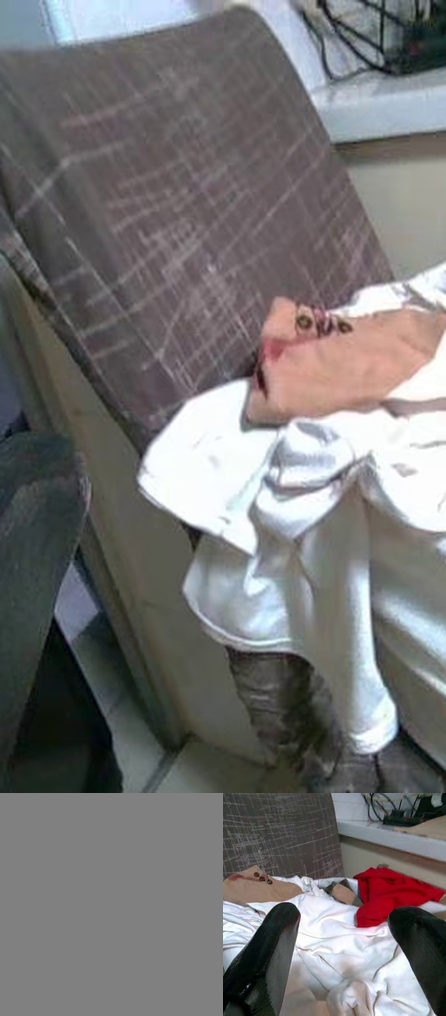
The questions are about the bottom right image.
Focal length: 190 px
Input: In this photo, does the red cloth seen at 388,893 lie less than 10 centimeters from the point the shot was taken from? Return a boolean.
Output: False
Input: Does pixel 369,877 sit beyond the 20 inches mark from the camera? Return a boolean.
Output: False
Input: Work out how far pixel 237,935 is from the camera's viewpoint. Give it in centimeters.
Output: Approx. 24.1 centimeters
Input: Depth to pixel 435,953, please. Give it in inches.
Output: Approx. 2.7 inches
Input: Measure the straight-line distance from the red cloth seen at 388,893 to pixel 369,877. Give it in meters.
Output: Approx. 0.073 meters
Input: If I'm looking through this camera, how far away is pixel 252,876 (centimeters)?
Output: Approx. 33.7 centimeters
